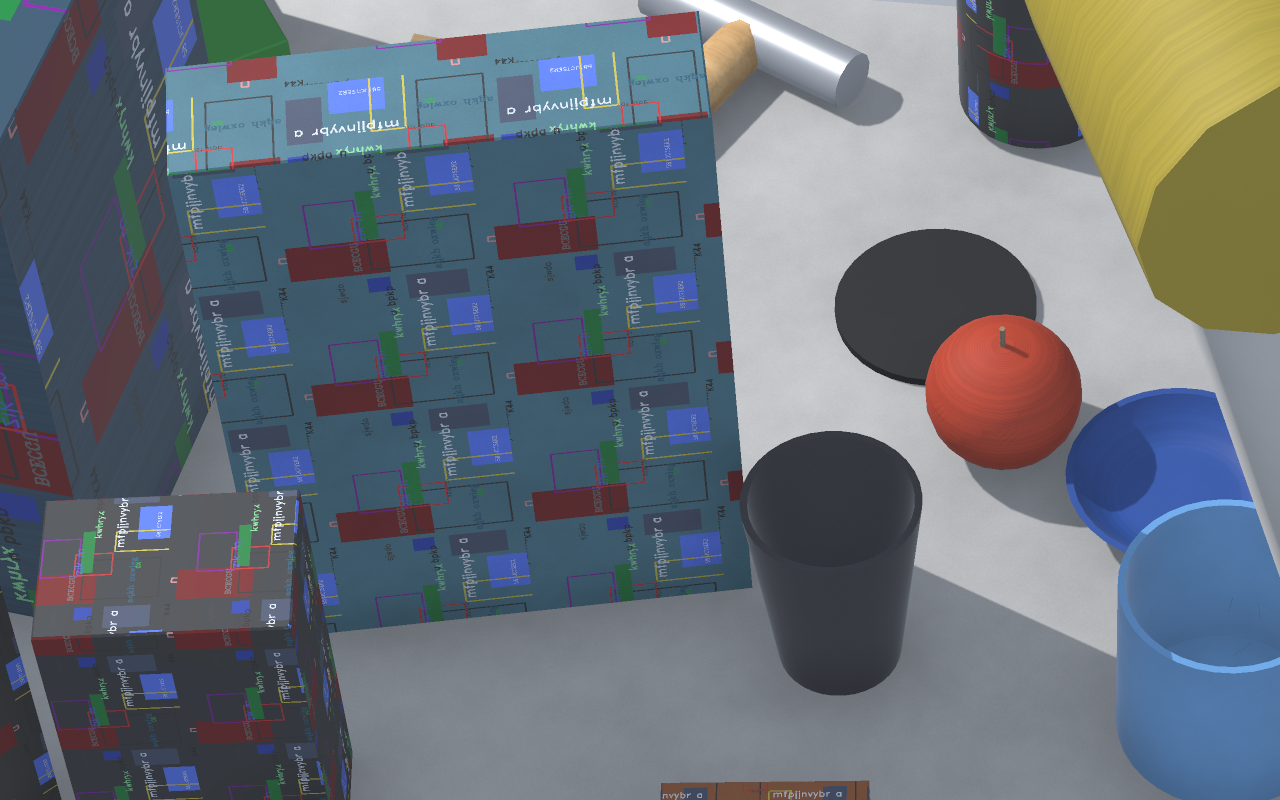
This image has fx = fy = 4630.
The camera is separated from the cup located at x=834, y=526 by 1.9 meters.
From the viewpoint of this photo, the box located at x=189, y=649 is 1.7 meters away.
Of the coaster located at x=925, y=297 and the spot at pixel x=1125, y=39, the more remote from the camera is the coaster located at x=925, y=297.
